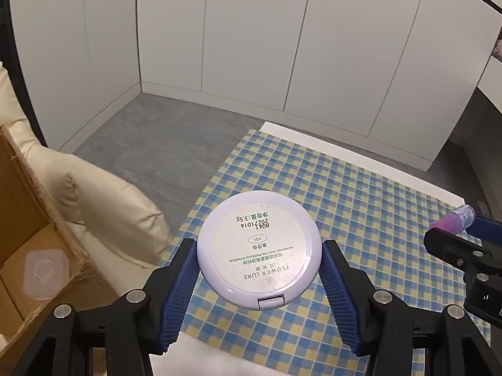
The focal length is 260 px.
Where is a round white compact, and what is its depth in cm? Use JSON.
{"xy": [260, 242], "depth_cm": 11.2}
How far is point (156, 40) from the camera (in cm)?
123.7
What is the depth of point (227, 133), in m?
1.31
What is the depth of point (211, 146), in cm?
122.8
